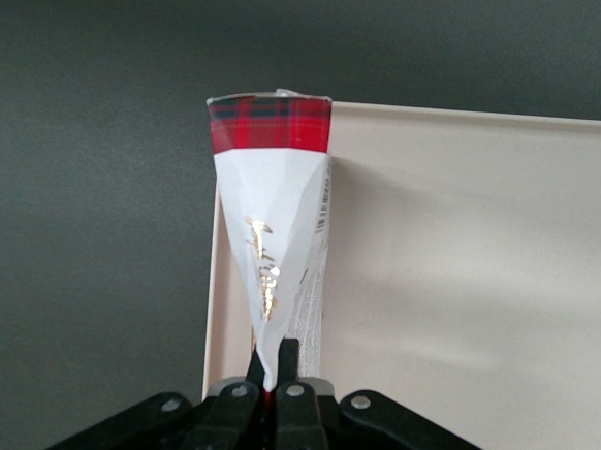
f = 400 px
**Question:** Along the optical axis, what's the offset from the red cookie box at <275, 234> to the spot at <479, 235>? Report lengths in centimeters.
**Answer:** 11.6

**Question:** The spot at <273, 146> or the spot at <370, 45>, farther from camera?
**Answer:** spot at <370, 45>

**Question:** How far does the spot at <42, 298> lie from the point of view of this shot? Report lengths in centimeters.
**Answer:** 25.5

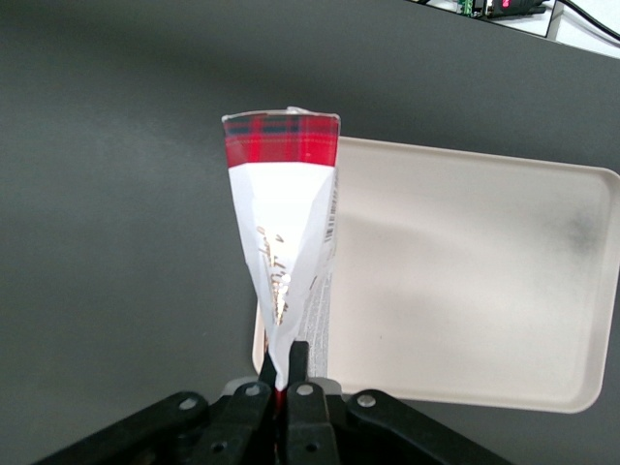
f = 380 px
**Question:** The tray at <465, 271> or the box at <281, 224>, farther from camera?
**Answer:** tray

**Question:** How far does the spot at <502, 51> lie from the point of view of this shot? Report lengths in centimeters.
**Answer:** 39.4

